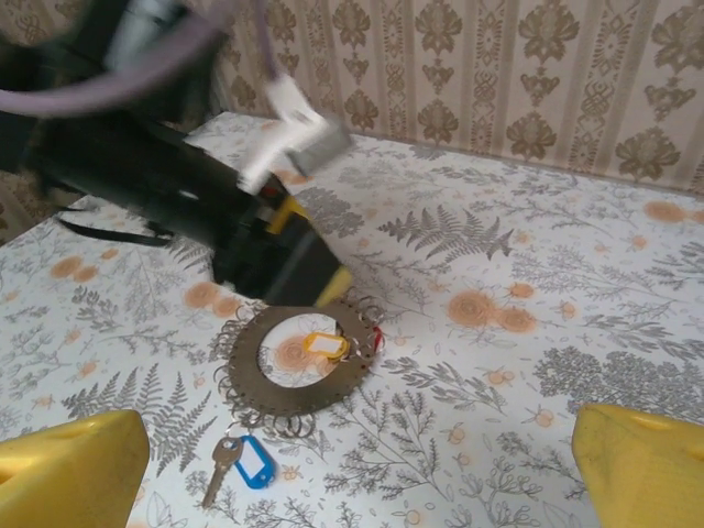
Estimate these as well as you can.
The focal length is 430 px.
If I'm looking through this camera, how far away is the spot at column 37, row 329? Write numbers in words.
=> forty-seven centimetres
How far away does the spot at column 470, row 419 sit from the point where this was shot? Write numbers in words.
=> thirty-four centimetres
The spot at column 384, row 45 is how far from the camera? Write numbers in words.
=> sixty-four centimetres
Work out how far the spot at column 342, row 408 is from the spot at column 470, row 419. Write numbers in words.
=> ten centimetres
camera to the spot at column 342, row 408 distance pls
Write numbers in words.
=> thirty-six centimetres
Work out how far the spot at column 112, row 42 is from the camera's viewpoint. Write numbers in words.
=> twenty-one centimetres
